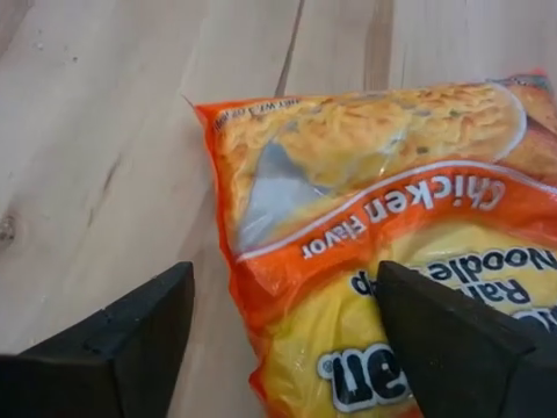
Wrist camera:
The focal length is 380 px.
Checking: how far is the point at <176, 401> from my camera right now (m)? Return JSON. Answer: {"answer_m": 0.106}
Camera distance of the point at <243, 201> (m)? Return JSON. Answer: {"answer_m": 0.111}
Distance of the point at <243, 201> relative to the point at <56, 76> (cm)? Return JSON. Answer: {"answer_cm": 10.0}
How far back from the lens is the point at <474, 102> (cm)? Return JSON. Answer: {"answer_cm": 12.3}
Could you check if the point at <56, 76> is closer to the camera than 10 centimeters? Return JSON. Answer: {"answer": false}
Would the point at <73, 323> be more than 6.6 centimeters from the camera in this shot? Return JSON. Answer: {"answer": true}
